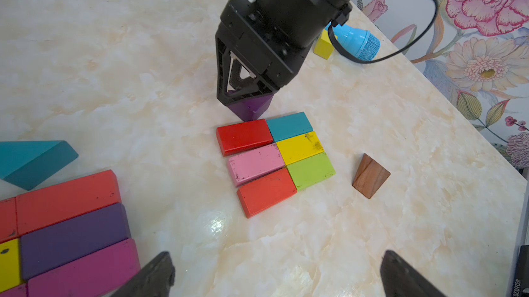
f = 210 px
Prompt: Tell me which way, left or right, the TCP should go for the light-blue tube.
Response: right

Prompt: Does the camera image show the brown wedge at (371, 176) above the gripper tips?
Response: yes

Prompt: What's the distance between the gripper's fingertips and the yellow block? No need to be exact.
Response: 353 millimeters

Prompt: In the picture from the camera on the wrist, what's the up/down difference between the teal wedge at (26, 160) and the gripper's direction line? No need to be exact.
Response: 5 millimeters up

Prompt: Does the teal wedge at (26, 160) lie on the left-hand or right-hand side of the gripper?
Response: left

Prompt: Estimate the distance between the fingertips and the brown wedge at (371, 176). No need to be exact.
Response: 219 millimeters

